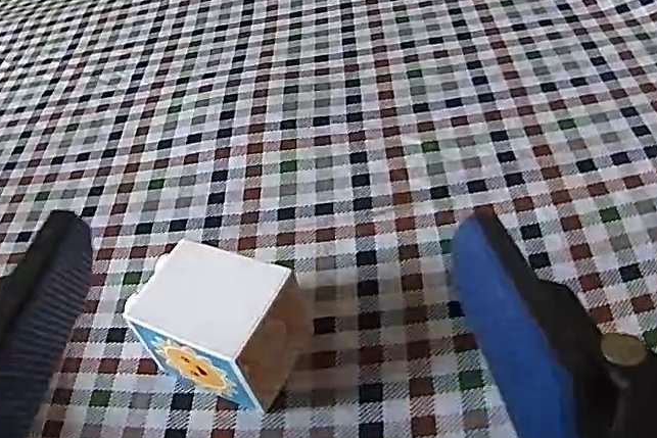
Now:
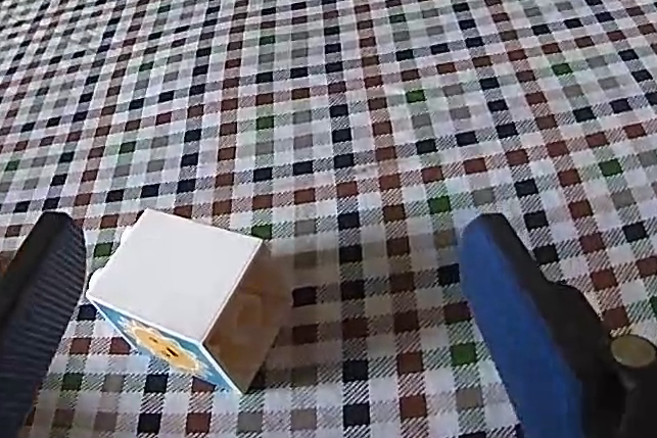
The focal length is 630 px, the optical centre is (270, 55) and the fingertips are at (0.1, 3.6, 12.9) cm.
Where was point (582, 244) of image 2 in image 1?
[582, 283]
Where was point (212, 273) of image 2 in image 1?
[243, 298]
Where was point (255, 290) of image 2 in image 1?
[282, 317]
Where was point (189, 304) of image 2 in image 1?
[221, 327]
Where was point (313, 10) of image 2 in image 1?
[335, 63]
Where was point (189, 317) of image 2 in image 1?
[223, 337]
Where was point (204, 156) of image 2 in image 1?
[231, 195]
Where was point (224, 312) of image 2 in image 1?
[255, 334]
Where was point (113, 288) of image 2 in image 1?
[149, 311]
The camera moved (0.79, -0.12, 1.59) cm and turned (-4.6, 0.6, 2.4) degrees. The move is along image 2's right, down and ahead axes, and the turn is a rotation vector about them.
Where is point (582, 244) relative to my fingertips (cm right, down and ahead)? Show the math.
Match in image 1: (582, 283)
Lens distortion: too large to triangulate
Depth by eye ≈ 15.1 cm
Right of the camera ≈ 8.5 cm
Down from the camera ≈ 5.1 cm
Offset = (right, down, depth) - fingertips = (8.5, 5.1, 15.1) - (0.1, 3.6, 12.9) = (8.4, 1.5, 2.2) cm
Would the fingertips close on that exact spot? no
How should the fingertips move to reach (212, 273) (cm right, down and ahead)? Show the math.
Match in image 1: (243, 298)
Lens distortion: too large to triangulate
Depth by eye ≈ 14.2 cm
Right of the camera ≈ -1.4 cm
Down from the camera ≈ 5.1 cm
Offset = (right, down, depth) - fingertips = (-1.4, 5.1, 14.2) - (0.1, 3.6, 12.9) = (-1.5, 1.5, 1.3) cm
Would the fingertips close on that exact spot? maybe
